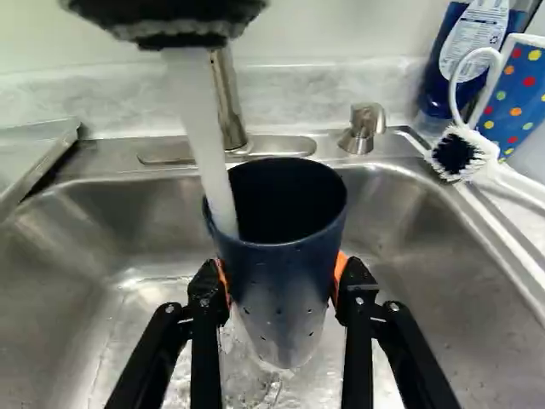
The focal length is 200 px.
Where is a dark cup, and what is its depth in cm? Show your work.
Position in the image: (290, 199)
Edge pixels: (249, 335), (284, 159)
Size in pixels = sqrt((284 - 249)^2 + (335 - 159)^2) = 179 px
Actual size: about 11.2 cm
Distance from the camera = focal length * actual size / size in pixels = 200 * 11.2 / 179 = 12.5 cm
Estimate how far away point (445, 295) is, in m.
0.247
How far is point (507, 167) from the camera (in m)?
0.286
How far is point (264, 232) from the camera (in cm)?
14.3
